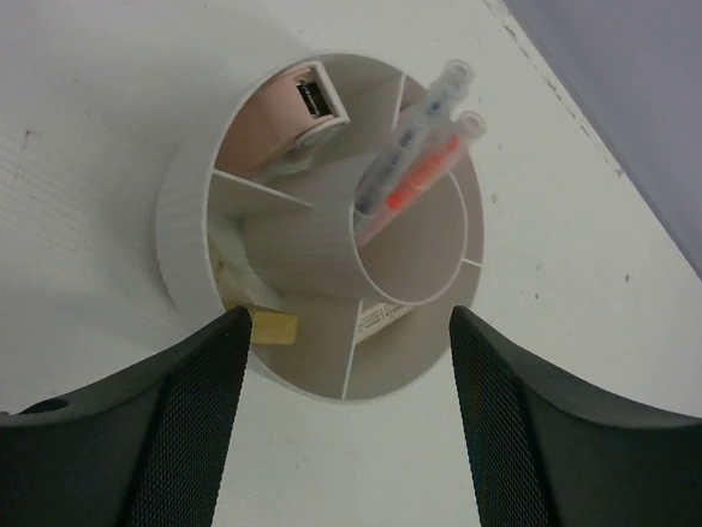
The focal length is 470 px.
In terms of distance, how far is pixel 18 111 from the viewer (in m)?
0.207

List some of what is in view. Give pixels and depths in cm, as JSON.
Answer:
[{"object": "pens", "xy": [414, 148], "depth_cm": 12.9}, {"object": "tub", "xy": [178, 228], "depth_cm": 18.0}]

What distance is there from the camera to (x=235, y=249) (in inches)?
9.23

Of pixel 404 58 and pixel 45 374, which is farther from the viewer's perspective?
pixel 404 58

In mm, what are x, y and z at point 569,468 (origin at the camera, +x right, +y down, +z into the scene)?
(32, 30, 67)

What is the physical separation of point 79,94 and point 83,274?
84mm

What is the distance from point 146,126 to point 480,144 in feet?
0.853

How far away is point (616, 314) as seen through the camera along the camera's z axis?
1.730 feet

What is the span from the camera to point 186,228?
0.170 meters

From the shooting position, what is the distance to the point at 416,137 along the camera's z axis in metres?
0.127

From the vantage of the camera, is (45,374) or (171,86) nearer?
(45,374)

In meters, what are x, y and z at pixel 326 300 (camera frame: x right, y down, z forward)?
(-0.011, 0.017, 0.214)

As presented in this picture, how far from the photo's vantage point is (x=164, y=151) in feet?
0.794

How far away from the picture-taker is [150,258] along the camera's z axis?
23.8 cm

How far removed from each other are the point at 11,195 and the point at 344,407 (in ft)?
0.700

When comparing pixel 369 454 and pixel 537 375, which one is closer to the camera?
pixel 537 375

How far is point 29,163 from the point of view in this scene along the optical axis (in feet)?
0.687

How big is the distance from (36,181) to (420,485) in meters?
0.309
